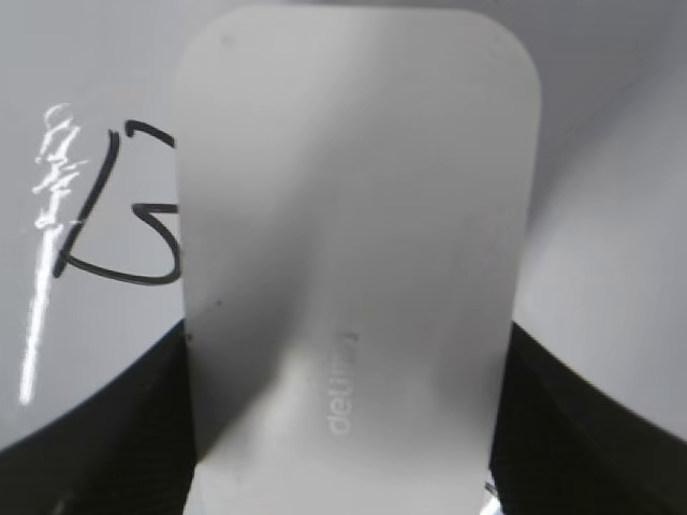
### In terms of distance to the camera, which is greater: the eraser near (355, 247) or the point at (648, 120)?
The point at (648, 120)

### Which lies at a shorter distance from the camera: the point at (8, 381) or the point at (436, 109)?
The point at (436, 109)

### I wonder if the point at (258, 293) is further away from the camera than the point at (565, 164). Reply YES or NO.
NO

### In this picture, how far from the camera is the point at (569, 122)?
14.9 centimetres

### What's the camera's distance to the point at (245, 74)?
8.4 centimetres

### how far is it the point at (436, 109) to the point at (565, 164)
8.5 centimetres

